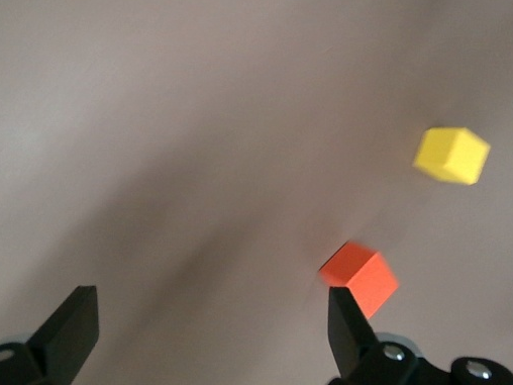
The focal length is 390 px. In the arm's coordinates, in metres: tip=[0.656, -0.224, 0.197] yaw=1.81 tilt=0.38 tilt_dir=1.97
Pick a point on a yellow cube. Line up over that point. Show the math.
Yellow cube: at (452, 155)
Where the gripper would land: (145, 210)
Gap right in the image ≈ 0.329 m
Gap up in the image ≈ 0.040 m
Image right, in the arm's axes = (cos(yaw), sin(yaw)) = (cos(1.81), sin(1.81)) = (-0.237, 0.972)
Image up, in the arm's axes = (-sin(yaw), cos(yaw)) = (-0.972, -0.237)
Move = gap right × image right + gap up × image up = 0.329 × (-0.237, 0.972) + 0.040 × (-0.972, -0.237) = (-0.117, 0.310) m
Goal = tip + move = (0.656, -0.224) + (-0.117, 0.310) = (0.539, 0.086) m
Length of the move = √((-0.117)² + 0.310²) = 0.331 m
Lined up before moving (within 0.02 m)? 0.331 ≥ 0.02, so no
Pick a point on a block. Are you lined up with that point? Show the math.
Block: at (355, 268)
Where the gripper would land: (145, 210)
Gap right in the image ≈ 0.201 m
Gap up in the image ≈ -0.070 m
Image right, in the arm's axes = (cos(yaw), sin(yaw)) = (cos(1.81), sin(1.81)) = (-0.237, 0.972)
Image up, in the arm's axes = (-sin(yaw), cos(yaw)) = (-0.972, -0.237)
Move = gap right × image right + gap up × image up = 0.201 × (-0.237, 0.972) + (-0.070) × (-0.972, -0.237) = (0.020, 0.212) m
Goal = tip + move = (0.656, -0.224) + (0.020, 0.212) = (0.676, -0.012) m
Length of the move = √(0.020² + 0.212²) = 0.213 m
Lined up (within 0.02 m)? 0.213 ≥ 0.02, so no
